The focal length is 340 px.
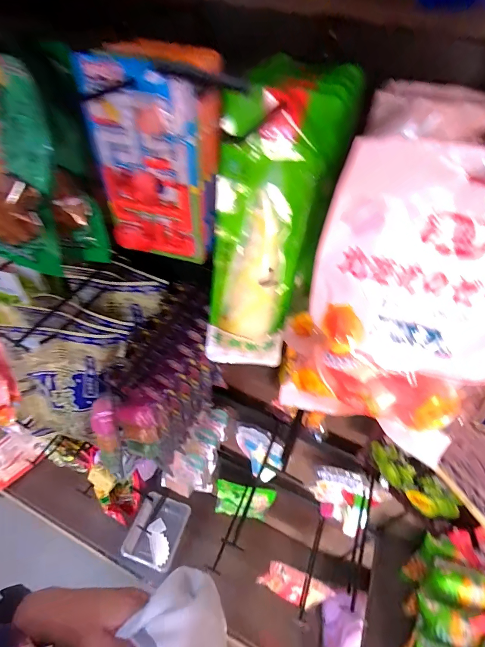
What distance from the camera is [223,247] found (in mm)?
317

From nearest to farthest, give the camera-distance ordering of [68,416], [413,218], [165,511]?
[413,218]
[68,416]
[165,511]

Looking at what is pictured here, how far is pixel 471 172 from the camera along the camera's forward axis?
191mm

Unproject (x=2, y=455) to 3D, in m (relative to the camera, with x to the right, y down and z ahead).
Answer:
(-0.776, 0.426, 1.102)

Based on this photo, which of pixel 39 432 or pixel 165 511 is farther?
pixel 165 511

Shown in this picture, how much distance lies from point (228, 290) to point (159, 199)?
110mm

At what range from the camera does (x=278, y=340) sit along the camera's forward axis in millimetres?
377

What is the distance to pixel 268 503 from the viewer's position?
93.2 cm

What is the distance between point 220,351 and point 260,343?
5.1cm

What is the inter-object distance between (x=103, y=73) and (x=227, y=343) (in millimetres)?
267

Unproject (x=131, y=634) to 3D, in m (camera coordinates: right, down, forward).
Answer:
(-0.108, 0.301, 0.329)

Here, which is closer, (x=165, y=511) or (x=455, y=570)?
(x=455, y=570)

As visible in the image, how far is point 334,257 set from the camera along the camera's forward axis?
243 mm

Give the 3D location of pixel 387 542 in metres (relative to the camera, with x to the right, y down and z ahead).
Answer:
(0.363, 0.549, 0.855)

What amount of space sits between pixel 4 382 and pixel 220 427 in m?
0.509

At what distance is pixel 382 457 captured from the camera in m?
0.536

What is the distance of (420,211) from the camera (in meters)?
0.214

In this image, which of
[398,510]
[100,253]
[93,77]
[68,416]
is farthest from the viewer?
[398,510]

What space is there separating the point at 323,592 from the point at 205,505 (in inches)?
16.93

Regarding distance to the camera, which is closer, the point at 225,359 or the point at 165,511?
the point at 225,359

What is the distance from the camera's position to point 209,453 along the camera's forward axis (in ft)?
2.464

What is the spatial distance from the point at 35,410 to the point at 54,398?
0.054 m

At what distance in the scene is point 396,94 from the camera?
269mm
